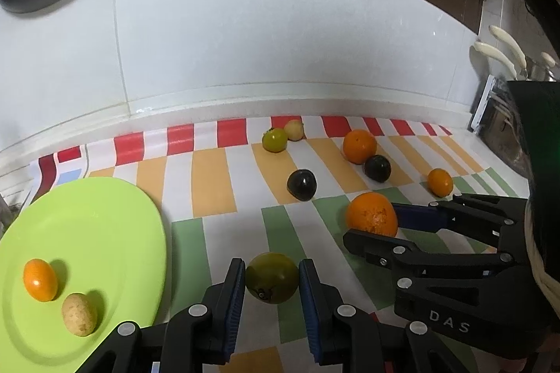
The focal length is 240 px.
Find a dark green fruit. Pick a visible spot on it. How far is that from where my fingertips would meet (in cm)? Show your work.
Where the fingertips would meet: pixel (271, 267), depth ~ 13.1 cm
Dark green fruit: pixel (270, 273), depth ~ 11.4 cm
Ahead = object depth - fingertip depth = 11.4 - 13.1 = -1.7 cm
Right of the fingertips ~ 0.0 cm
Down from the fingertips ~ -0.1 cm
Total distance = sqrt(ahead**2 + right**2 + down**2) = sqrt((-1.7)**2 + 0.0**2 + (-0.1)**2) = 1.7 cm
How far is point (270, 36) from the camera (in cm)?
24.6
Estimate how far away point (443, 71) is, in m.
0.335
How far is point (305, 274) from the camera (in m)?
0.106
